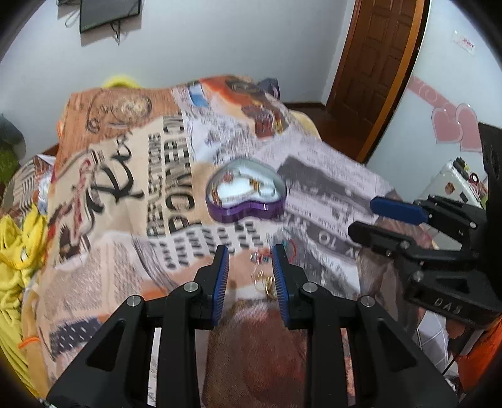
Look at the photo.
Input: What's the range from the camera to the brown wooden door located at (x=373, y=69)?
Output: 1.209 meters
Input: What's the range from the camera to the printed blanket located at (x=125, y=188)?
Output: 0.235 meters
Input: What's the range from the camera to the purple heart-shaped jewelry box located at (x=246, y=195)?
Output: 0.235 meters
